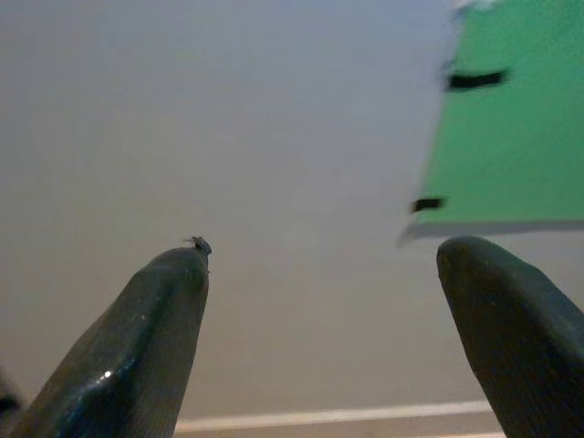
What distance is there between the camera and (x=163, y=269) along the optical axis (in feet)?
0.260

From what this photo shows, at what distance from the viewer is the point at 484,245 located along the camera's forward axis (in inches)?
3.40

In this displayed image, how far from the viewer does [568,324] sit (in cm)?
6.1

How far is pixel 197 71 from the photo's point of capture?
42.0 centimetres

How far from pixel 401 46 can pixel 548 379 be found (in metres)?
0.425

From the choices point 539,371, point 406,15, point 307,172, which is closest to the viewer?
point 539,371

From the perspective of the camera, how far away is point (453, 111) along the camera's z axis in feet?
1.497

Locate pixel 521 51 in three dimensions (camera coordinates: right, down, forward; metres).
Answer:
(0.259, -0.191, 0.423)

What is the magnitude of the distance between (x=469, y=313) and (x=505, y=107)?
0.459 metres

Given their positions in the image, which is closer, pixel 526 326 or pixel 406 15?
pixel 526 326

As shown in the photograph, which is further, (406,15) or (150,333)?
(406,15)

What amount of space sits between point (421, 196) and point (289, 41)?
0.873ft

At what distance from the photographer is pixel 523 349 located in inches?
2.62

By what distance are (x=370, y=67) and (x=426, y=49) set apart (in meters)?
0.064

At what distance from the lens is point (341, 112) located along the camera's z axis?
454mm

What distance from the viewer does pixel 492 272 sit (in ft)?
0.256

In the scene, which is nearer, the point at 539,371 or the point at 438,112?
the point at 539,371

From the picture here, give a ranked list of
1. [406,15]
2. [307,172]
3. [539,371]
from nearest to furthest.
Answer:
[539,371] < [406,15] < [307,172]

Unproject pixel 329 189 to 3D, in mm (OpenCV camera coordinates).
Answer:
(47, -39, 504)

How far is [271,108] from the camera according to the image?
1.467 ft

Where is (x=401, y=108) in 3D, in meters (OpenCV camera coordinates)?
(0.130, -0.134, 0.452)

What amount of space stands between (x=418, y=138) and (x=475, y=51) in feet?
0.371

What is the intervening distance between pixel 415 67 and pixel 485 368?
41.8 cm
